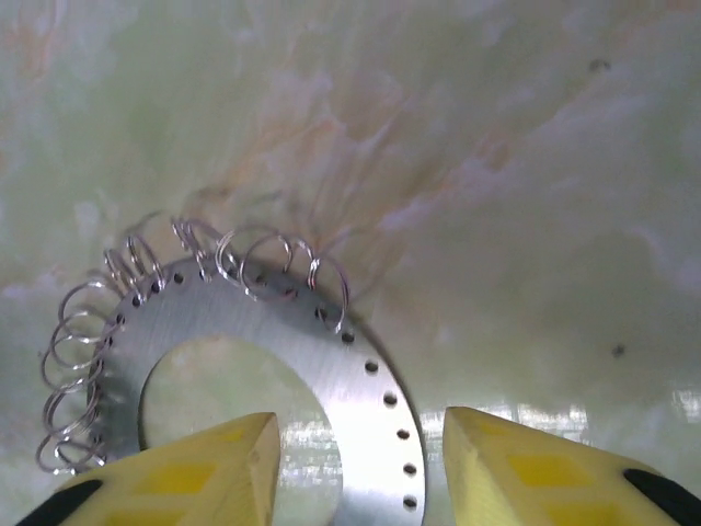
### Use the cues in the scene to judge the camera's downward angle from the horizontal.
69°

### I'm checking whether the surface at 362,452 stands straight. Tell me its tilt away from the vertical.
89°

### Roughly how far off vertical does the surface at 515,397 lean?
90°

